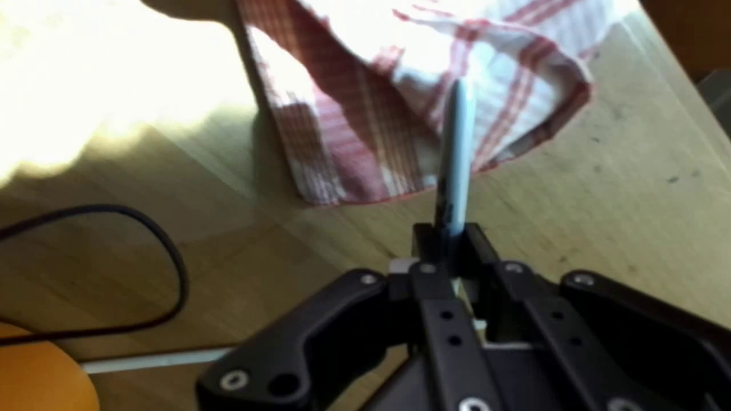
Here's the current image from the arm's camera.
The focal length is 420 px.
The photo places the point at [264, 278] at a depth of 22.9 cm.
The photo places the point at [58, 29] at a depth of 17.3 cm.
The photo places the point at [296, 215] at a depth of 21.5 cm.
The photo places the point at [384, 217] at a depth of 21.8 cm.
